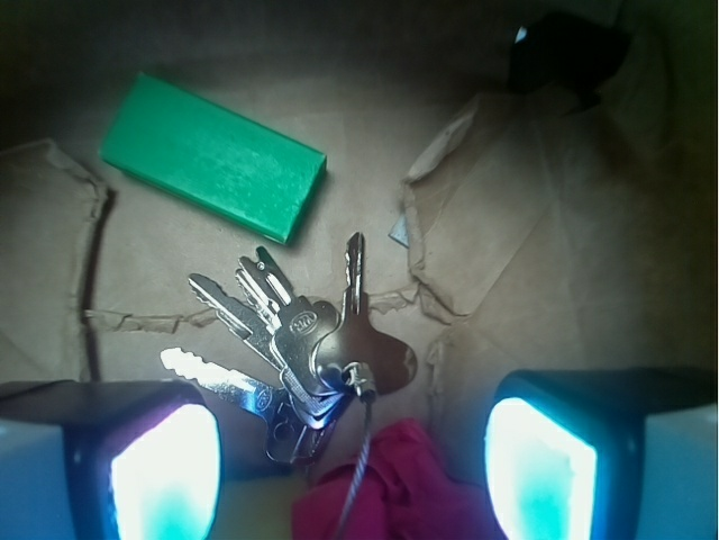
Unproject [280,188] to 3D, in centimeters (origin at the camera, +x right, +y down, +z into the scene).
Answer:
(-1.8, -2.5, 10.6)

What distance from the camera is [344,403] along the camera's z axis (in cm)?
11.1

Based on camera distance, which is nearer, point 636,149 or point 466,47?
point 636,149

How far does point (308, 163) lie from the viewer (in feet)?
0.350

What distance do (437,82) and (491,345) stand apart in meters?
0.091

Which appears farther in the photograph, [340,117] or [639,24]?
[340,117]

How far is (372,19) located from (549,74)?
0.196 feet

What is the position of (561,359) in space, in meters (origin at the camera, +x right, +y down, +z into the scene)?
(0.072, 0.028, 0.119)

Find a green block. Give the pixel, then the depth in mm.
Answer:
(212, 158), 105 mm

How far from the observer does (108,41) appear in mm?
106

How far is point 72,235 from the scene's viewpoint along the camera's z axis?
0.110 m

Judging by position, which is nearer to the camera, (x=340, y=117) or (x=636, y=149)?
(x=636, y=149)

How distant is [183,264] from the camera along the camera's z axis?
11.5 centimetres

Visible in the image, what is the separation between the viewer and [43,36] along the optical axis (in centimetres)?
9.8

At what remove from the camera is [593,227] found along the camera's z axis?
0.383 feet

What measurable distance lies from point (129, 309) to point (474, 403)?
0.111 metres

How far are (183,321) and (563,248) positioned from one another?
0.125 m

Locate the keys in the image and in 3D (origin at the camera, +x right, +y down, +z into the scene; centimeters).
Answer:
(299,343), at (-1.3, 2.1, 11.3)

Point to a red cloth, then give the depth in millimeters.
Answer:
(388, 491), 78 millimeters

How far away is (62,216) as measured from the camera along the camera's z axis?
0.361 ft
